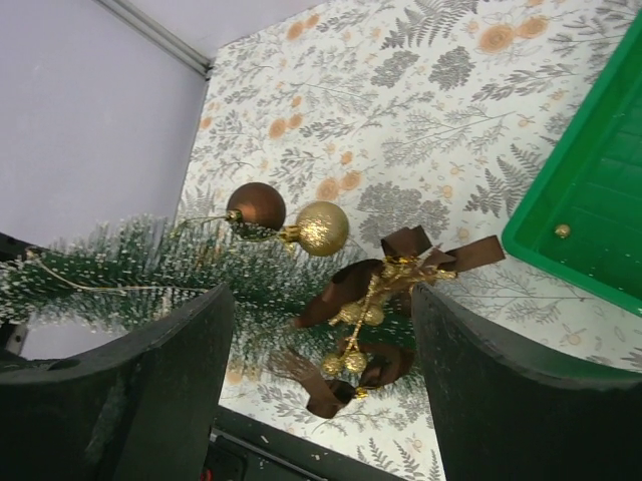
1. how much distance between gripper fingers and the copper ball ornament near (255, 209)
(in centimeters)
13
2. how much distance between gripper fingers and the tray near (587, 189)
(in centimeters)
35
